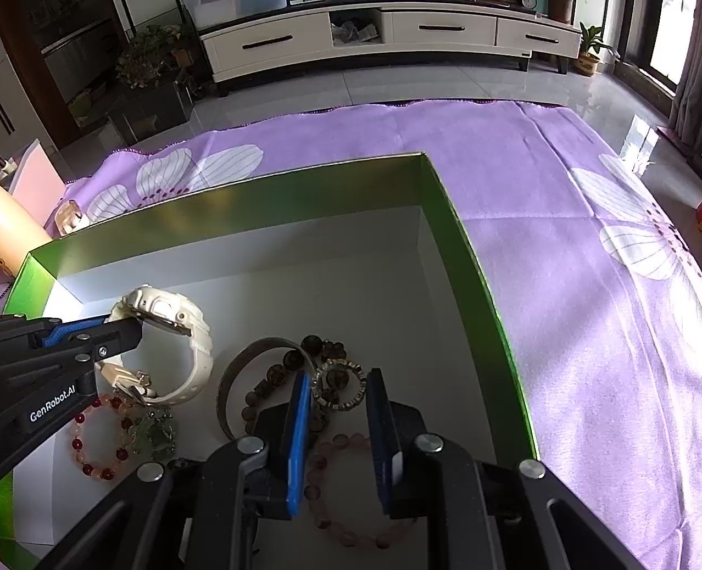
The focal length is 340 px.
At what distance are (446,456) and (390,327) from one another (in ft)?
0.385

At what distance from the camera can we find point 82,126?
1.787 meters

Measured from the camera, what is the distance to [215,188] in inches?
6.20

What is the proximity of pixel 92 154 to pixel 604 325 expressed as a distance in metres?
2.219

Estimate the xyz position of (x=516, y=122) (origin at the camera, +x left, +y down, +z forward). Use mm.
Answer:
(-182, -178, 307)

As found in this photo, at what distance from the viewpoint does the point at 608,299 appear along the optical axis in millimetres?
180

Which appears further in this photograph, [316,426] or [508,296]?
[508,296]

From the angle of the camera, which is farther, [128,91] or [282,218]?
[128,91]

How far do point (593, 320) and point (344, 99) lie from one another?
1.370m

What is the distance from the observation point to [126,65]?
1.165 meters

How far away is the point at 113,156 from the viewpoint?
327 mm

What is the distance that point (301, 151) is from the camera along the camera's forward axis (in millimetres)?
296

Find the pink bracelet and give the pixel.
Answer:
(346, 508)

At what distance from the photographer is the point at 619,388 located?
0.147m

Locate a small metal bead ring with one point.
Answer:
(338, 384)

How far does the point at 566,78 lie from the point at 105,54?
12.617 ft

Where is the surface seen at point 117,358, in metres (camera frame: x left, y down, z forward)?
(0.128, 0.039, 0.150)

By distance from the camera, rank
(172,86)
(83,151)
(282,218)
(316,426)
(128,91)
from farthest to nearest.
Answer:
(83,151) → (128,91) → (172,86) → (282,218) → (316,426)

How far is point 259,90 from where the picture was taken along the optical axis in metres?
1.431
